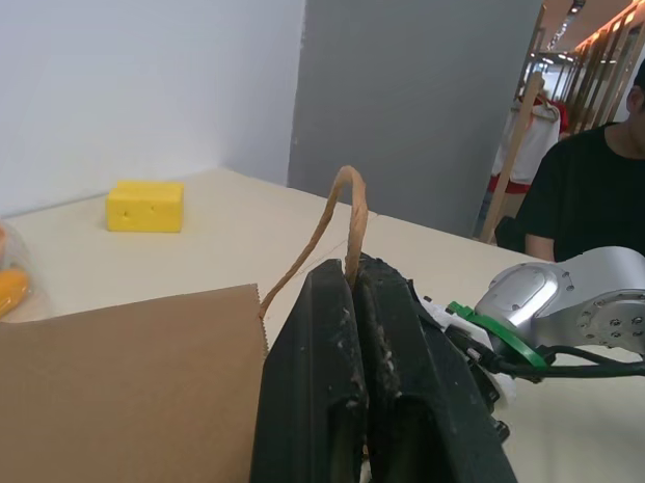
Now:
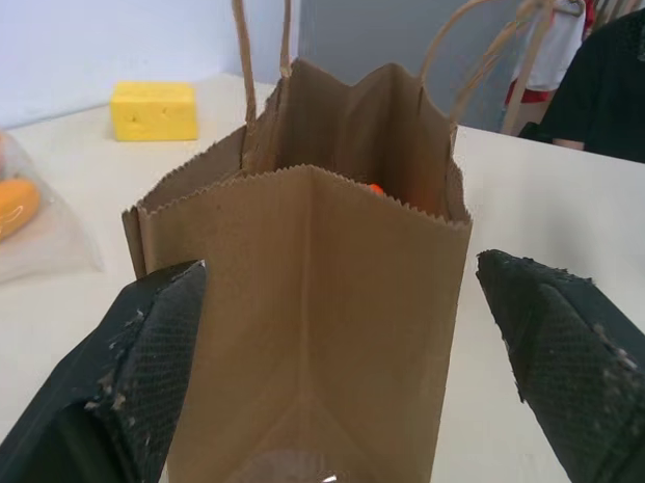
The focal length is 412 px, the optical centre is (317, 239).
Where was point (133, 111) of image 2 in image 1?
[125, 207]
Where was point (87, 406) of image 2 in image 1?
on the gripper
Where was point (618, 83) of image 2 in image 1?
[581, 188]
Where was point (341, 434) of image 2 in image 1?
out of view
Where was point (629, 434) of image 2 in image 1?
on the gripper
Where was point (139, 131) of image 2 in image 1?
[129, 223]
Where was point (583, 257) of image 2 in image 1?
hidden
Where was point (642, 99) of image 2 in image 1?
[603, 204]
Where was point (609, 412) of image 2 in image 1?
on the gripper
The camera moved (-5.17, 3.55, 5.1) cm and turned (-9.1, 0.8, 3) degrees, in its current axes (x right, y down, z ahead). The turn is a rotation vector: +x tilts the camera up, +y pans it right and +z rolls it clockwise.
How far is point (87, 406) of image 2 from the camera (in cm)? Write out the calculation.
Same point in image 1: it moves with the camera, so can't triangulate
Estimated depth: about 5.6 cm
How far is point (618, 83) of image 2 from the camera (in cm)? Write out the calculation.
Same point in image 1: (581, 188)
Lens distortion: small
Without the rotation = (581, 188) rotated by (9.1, -0.8, -3) degrees = (577, 106)
Disparity in x = 577 - 618 = -41 px
Pixels from centre = 577 - 317 = 260 px
Depth = (focal length * move right - pixels from centre * move ahead) / disparity = (412 * (-5.17) - 260 * 5.1) / (-41) = (-2130.04 - 1326) / (-41) = -3456.04 / (-41) = 84.3 cm
